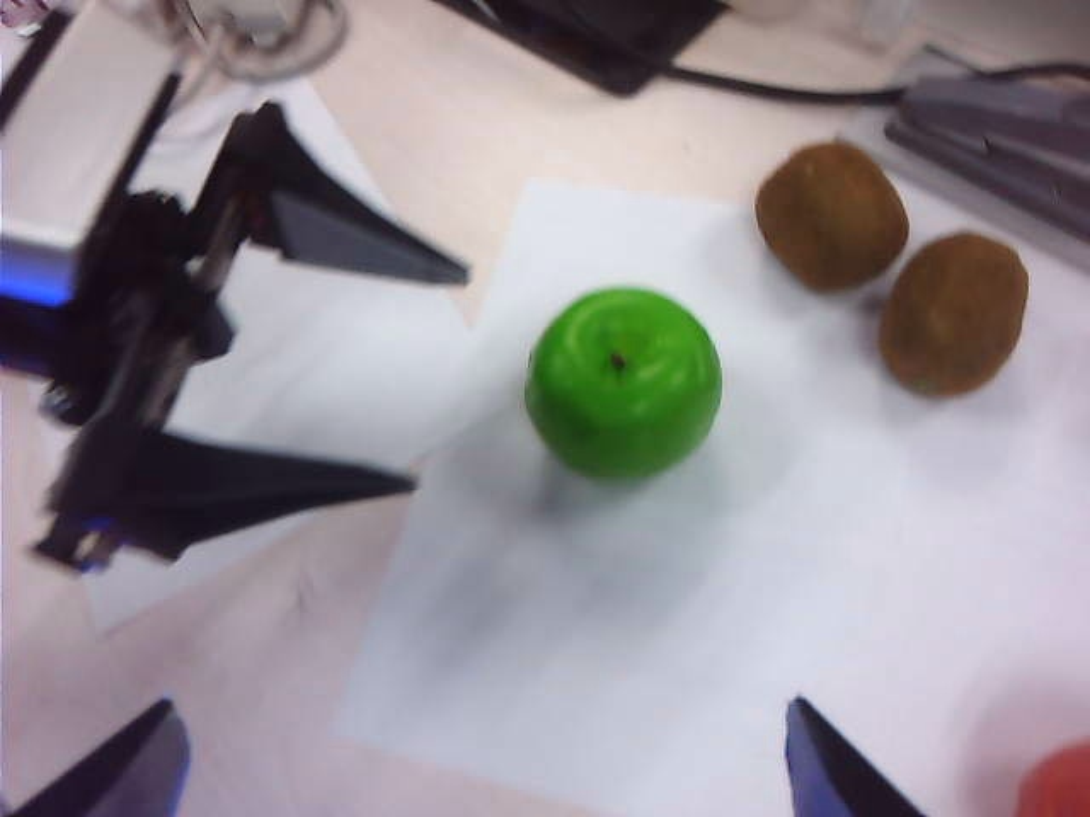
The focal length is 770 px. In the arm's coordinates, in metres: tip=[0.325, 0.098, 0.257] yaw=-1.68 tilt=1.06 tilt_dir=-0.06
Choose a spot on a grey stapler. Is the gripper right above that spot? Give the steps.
Grey stapler: at (1015, 137)
Where the gripper would land: (587, 794)
Gap right in the image ≈ 0.206 m
Gap up in the image ≈ 0.279 m
Image right, in the arm's axes = (cos(yaw), sin(yaw)) = (cos(-1.68), sin(-1.68)) = (-0.109, -0.994)
Image up, in the arm's axes = (-sin(yaw), cos(yaw)) = (0.994, -0.109)
Move = gap right × image right + gap up × image up = 0.206 × (-0.109, -0.994) + 0.279 × (0.994, -0.109) = (0.255, -0.235) m
Target = tip + move = (0.325, 0.098) + (0.255, -0.235) = (0.580, -0.137) m
Length of the move = √(0.255² + (-0.235)²) = 0.347 m
Lined up (within 0.02 m)? 0.347 ≥ 0.02, so no
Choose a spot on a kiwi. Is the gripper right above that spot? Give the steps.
Kiwi: at (830, 211)
Where the gripper would land: (587, 794)
Gap right in the image ≈ 0.111 m
Gap up in the image ≈ 0.228 m
Image right, in the arm's axes = (cos(yaw), sin(yaw)) = (cos(-1.68), sin(-1.68)) = (-0.109, -0.994)
Image up, in the arm's axes = (-sin(yaw), cos(yaw)) = (0.994, -0.109)
Move = gap right × image right + gap up × image up = 0.111 × (-0.109, -0.994) + 0.228 × (0.994, -0.109) = (0.215, -0.135) m
Target = tip + move = (0.325, 0.098) + (0.215, -0.135) = (0.540, -0.037) m
Length of the move = √(0.215² + (-0.135)²) = 0.254 m
Lined up (within 0.02 m)? 0.254 ≥ 0.02, so no
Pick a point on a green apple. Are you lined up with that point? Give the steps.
Green apple: at (625, 375)
Where the gripper would land: (587, 794)
Gap right in the image ≈ 0.019 m
Gap up in the image ≈ 0.137 m
Image right, in the arm's axes = (cos(yaw), sin(yaw)) = (cos(-1.68), sin(-1.68)) = (-0.109, -0.994)
Image up, in the arm's axes = (-sin(yaw), cos(yaw)) = (0.994, -0.109)
Move = gap right × image right + gap up × image up = 0.019 × (-0.109, -0.994) + 0.137 × (0.994, -0.109) = (0.134, -0.034) m
Target = tip + move = (0.325, 0.098) + (0.134, -0.034) = (0.459, 0.064) m
Length of the move = √(0.134² + (-0.034)²) = 0.138 m
Lined up (within 0.02 m)? 0.138 ≥ 0.02, so no
